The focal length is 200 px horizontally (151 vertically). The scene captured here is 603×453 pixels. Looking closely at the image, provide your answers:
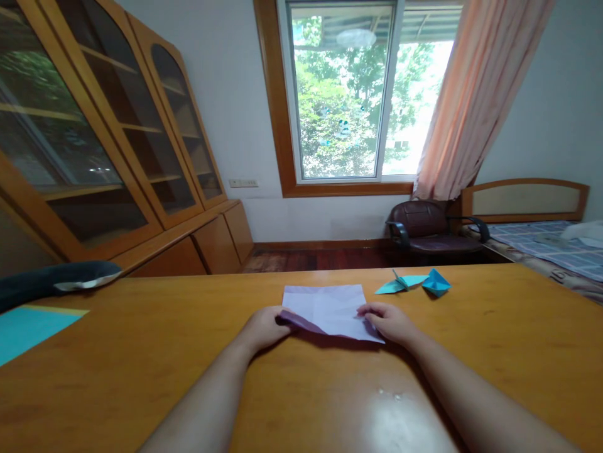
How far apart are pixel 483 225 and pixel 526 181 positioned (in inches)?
24.42

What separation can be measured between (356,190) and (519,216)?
1.422 m

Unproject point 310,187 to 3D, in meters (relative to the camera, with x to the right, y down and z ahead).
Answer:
(0.086, -0.447, 1.711)

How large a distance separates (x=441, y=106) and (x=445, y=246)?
1.267 m

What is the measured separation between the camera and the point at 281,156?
62.60 inches

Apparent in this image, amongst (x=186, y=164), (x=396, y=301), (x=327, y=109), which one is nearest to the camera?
(x=396, y=301)

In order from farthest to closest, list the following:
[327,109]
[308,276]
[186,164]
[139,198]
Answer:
[327,109] → [186,164] → [139,198] → [308,276]

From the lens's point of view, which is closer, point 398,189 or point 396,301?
point 396,301

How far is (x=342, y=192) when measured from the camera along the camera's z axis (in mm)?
1717

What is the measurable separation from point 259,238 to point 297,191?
0.737m

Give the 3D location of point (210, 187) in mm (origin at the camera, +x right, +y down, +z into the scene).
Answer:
(-745, -433, 1712)

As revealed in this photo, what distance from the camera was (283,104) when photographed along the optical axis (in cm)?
138.9

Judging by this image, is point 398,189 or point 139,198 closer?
point 139,198

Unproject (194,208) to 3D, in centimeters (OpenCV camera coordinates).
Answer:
(-66.8, -15.3, 132.1)

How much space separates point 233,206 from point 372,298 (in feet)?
4.812

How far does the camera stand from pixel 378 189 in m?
1.666

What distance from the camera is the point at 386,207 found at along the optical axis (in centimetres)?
184.8

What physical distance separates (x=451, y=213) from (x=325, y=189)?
3.693ft

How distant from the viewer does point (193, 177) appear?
1.379m

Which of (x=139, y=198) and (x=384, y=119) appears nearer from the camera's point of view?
(x=139, y=198)

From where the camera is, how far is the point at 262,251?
201.6 cm

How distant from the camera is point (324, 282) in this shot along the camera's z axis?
1.800 feet

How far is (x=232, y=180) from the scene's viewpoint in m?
1.750
